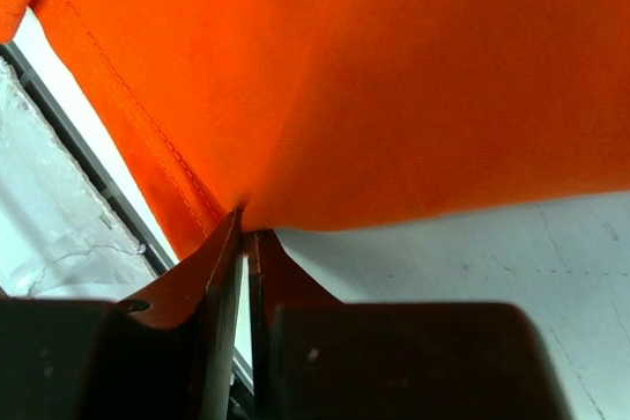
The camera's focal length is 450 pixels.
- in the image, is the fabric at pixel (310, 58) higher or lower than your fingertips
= Higher
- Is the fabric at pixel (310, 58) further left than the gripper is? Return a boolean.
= False
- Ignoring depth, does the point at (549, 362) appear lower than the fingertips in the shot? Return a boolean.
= True
